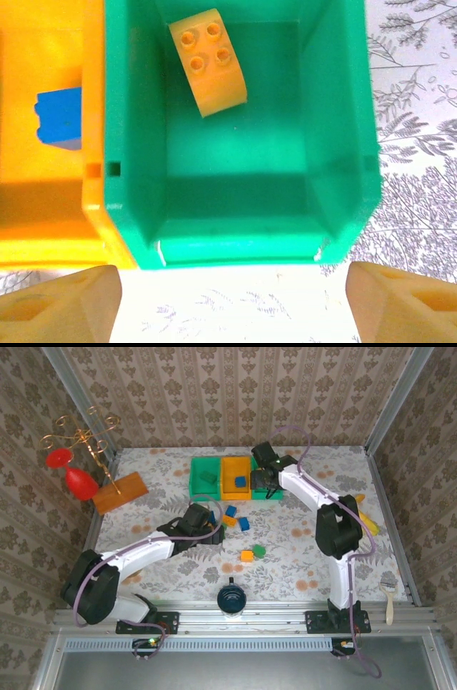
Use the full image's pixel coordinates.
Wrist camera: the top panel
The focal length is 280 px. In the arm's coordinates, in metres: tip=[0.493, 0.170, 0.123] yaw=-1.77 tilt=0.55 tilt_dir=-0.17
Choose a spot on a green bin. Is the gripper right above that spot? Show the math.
Green bin: at (335, 143)
Where the gripper would land: (235, 248)
Gap right in the image ≈ 0.053 m
Gap up in the image ≈ 0.055 m
Image right, in the arm's axes = (cos(yaw), sin(yaw)) = (cos(-1.77), sin(-1.77)) = (-0.198, -0.980)
Image up, in the arm's axes = (-sin(yaw), cos(yaw)) = (0.980, -0.198)
Move = gap right · image right + gap up · image up = 0.053 · (-0.198, -0.980) + 0.055 · (0.980, -0.198) = (0.043, -0.063) m
New position = tip + move = (0.493, 0.170) + (0.043, -0.063) = (0.536, 0.107) m
Length of the move = √(0.043² + (-0.063)²) = 0.076 m
Lined up (within 0.02 m)? 0.076 ≥ 0.02, so no
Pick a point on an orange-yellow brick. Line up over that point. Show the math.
Orange-yellow brick: at (209, 63)
Where the gripper would land: (235, 248)
Gap right in the image ≈ -0.013 m
Gap up in the image ≈ 0.106 m
Image right, in the arm's axes = (cos(yaw), sin(yaw)) = (cos(-1.77), sin(-1.77)) = (-0.198, -0.980)
Image up, in the arm's axes = (-sin(yaw), cos(yaw)) = (0.980, -0.198)
Move = gap right · image right + gap up · image up = -0.013 · (-0.198, -0.980) + 0.106 · (0.980, -0.198) = (0.106, -0.008) m
New position = tip + move = (0.493, 0.170) + (0.106, -0.008) = (0.599, 0.162) m
Length of the move = √(0.106² + (-0.008)²) = 0.106 m
Lined up before moving (within 0.02 m)? 0.106 ≥ 0.02, so no
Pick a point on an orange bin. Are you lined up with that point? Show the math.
Orange bin: at (43, 243)
Where the gripper would land: (235, 248)
Gap right in the image ≈ -0.108 m
Gap up in the image ≈ 0.004 m
Image right, in the arm's axes = (cos(yaw), sin(yaw)) = (cos(-1.77), sin(-1.77)) = (-0.198, -0.980)
Image up, in the arm's axes = (-sin(yaw), cos(yaw)) = (0.980, -0.198)
Move = gap right · image right + gap up · image up = -0.108 · (-0.198, -0.980) + 0.004 · (0.980, -0.198) = (0.025, 0.105) m
New position = tip + move = (0.493, 0.170) + (0.025, 0.105) = (0.518, 0.275) m
Length of the move = √(0.025² + 0.105²) = 0.108 m
Lined up (within 0.02 m)? 0.108 ≥ 0.02, so no
